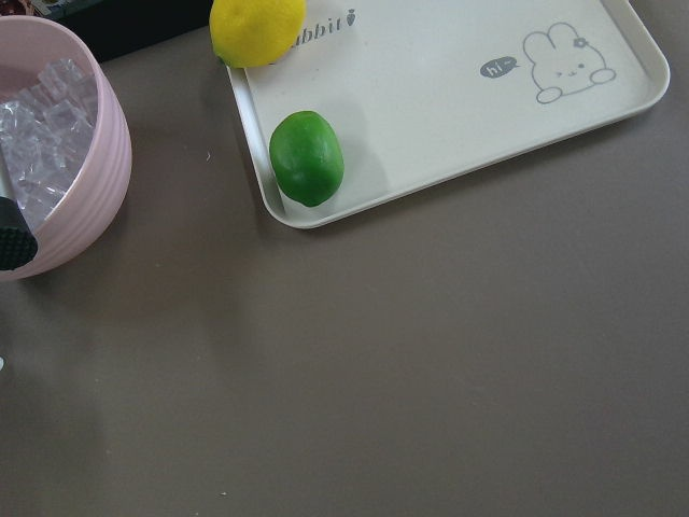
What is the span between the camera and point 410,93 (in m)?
0.395

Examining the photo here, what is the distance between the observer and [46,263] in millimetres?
338

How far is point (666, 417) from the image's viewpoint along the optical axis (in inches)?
11.87

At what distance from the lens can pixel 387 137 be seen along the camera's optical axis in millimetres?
387

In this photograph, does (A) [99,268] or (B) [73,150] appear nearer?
(B) [73,150]

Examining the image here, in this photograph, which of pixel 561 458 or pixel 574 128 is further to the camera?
pixel 574 128

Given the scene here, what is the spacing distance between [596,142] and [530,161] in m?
0.048

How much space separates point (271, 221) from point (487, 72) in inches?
7.99

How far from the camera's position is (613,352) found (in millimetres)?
317

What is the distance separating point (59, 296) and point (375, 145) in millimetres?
276

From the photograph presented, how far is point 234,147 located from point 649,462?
0.364 m

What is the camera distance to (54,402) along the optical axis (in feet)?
1.221

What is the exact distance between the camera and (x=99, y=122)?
1.037ft

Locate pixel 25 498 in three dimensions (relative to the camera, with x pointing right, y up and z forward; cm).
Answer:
(-22.8, -16.9, 35.4)

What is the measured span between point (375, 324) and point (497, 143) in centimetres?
16.1

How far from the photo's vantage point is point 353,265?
1.193 ft

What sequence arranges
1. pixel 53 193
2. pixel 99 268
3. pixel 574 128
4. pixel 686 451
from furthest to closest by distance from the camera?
pixel 99 268, pixel 574 128, pixel 53 193, pixel 686 451

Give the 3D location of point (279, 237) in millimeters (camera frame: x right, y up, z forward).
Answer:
(-50, 18, 380)

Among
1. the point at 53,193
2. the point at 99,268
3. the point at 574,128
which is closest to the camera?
the point at 53,193

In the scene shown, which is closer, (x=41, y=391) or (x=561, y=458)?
(x=561, y=458)

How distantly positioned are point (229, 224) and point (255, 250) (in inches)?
1.25

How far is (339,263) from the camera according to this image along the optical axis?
0.366 m

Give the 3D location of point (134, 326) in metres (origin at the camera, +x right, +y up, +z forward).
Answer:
(-0.160, -0.050, 0.379)
